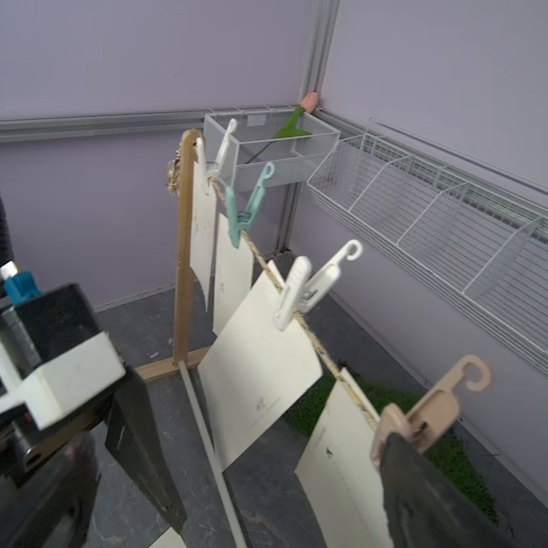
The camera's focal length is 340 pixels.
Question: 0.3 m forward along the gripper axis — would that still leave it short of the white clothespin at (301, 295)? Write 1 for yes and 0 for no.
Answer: 0

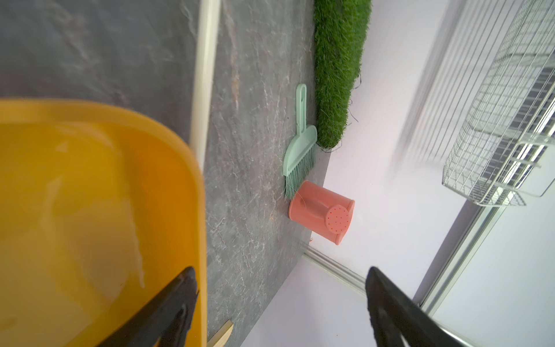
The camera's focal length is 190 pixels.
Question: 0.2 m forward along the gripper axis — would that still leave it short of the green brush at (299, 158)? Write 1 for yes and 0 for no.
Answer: 1

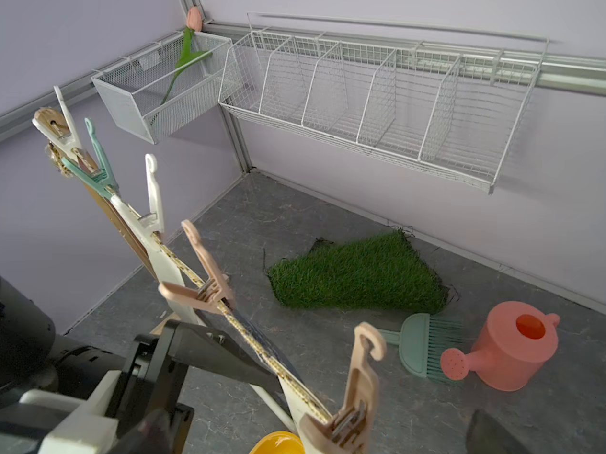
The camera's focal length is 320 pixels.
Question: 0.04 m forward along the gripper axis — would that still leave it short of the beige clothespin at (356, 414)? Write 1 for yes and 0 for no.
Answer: 0

